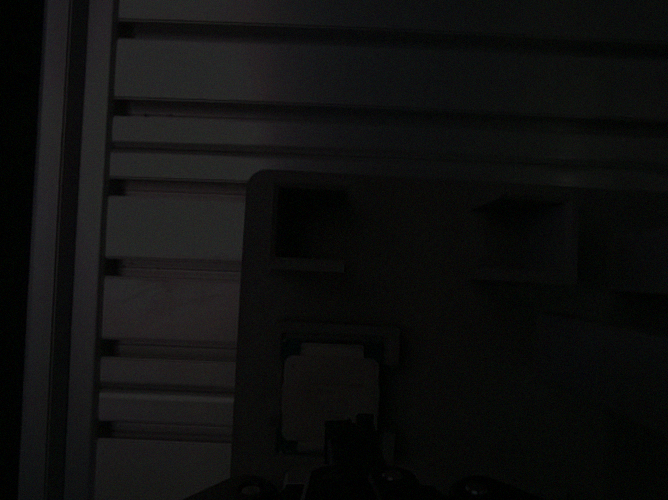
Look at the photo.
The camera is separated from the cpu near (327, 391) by 21.6 cm.
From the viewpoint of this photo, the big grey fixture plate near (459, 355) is 23.3 cm away.
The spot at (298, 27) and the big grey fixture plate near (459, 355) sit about 18.1 cm from each other.
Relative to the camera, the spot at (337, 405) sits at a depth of 21.6 cm.
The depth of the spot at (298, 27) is 24.3 cm.
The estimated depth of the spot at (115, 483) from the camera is 23.3 cm.
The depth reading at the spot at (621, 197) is 23.8 cm.
